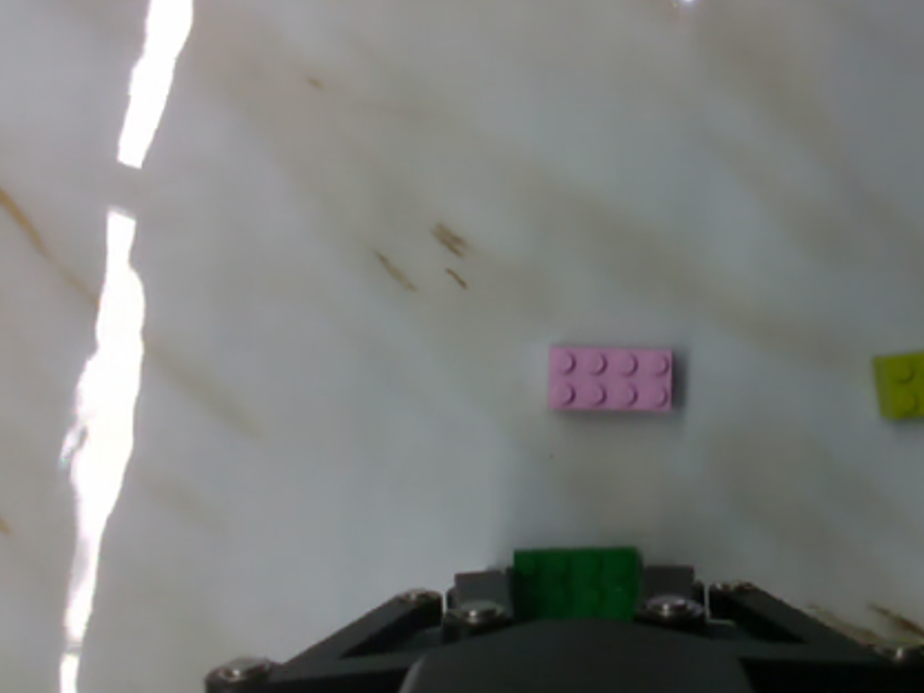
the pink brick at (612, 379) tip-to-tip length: 0.03 m.
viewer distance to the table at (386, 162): 0.27 m.
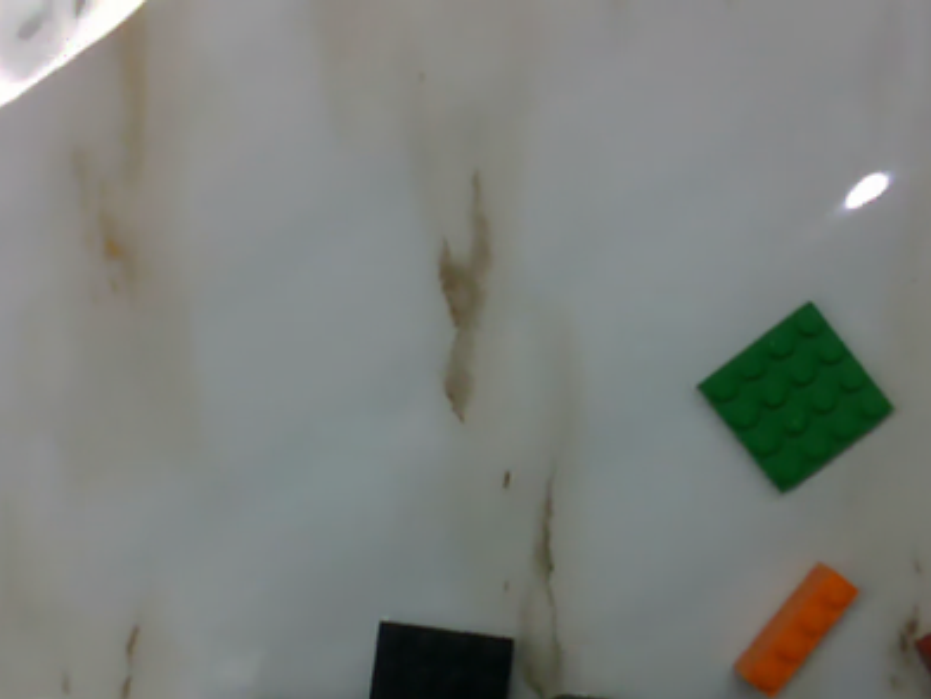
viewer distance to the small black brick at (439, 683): 0.25 m.
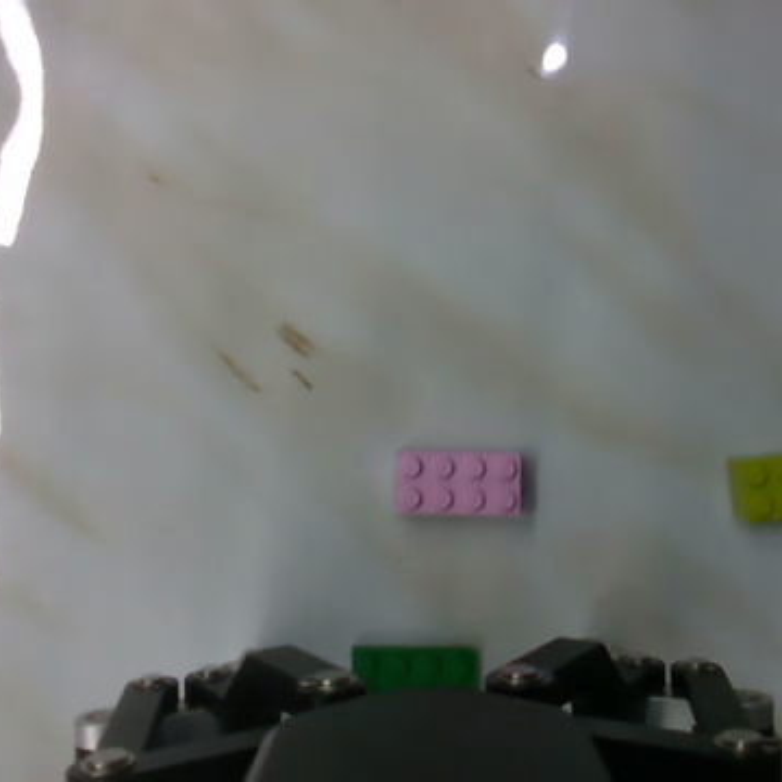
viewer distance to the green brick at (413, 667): 0.25 m.
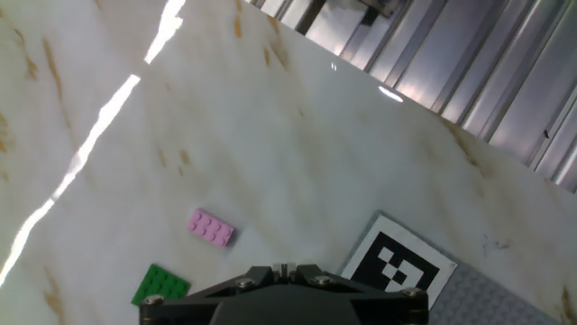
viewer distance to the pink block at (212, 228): 0.29 m.
